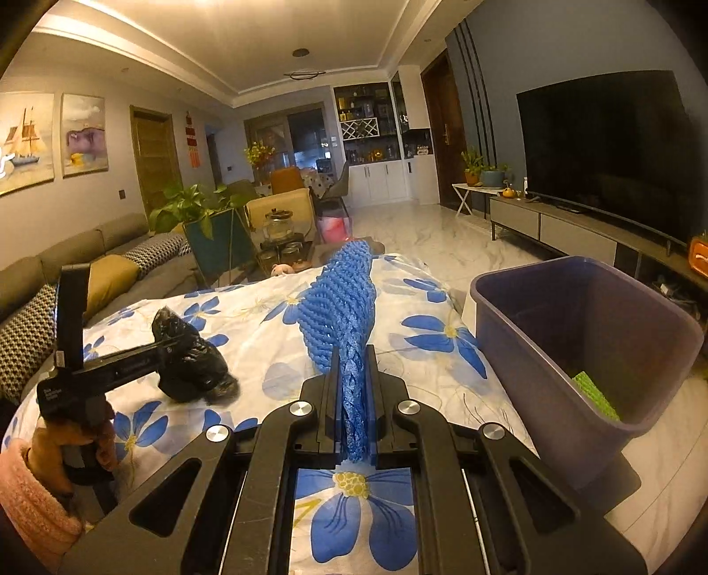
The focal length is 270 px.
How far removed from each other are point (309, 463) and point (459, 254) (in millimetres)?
2129

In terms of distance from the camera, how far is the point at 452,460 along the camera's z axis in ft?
0.180

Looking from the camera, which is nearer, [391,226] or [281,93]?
[391,226]

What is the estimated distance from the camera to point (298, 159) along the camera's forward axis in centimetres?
458.0

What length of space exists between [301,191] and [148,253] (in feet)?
4.403

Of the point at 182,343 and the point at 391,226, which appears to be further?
the point at 391,226

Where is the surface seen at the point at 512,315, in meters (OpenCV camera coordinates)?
(0.190, 0.030, 0.286)

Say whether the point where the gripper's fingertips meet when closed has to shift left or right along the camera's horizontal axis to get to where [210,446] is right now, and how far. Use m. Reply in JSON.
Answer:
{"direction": "left", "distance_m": 0.040}

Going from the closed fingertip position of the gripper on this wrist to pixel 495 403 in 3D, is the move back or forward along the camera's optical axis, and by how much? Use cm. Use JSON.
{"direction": "forward", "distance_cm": 5.7}

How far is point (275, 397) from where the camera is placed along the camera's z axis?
205 millimetres

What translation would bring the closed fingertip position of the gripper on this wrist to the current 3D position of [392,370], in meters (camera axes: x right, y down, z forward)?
(0.030, 0.027, 0.081)

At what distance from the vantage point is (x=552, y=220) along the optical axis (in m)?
1.317

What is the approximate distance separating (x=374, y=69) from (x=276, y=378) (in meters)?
5.347

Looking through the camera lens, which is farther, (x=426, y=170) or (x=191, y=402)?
(x=426, y=170)

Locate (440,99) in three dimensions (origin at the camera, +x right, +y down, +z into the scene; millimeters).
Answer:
(1269, -2758, 3112)

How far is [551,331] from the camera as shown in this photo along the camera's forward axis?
0.983ft

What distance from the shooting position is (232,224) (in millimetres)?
624

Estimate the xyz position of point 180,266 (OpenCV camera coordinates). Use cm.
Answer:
(-115.0, -15.7, 156.7)

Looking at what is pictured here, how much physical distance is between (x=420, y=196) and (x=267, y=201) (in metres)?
2.987

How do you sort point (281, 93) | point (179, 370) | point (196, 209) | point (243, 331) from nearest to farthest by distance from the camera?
1. point (179, 370)
2. point (243, 331)
3. point (196, 209)
4. point (281, 93)

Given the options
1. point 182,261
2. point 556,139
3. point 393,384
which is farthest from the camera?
point 182,261

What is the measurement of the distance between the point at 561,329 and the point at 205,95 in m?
4.625

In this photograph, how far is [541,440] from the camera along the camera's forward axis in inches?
6.01

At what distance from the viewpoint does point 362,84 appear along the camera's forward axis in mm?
3916

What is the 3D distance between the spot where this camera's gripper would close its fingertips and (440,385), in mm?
98

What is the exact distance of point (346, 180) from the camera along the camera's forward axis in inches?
143.32

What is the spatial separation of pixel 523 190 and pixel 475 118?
1126mm
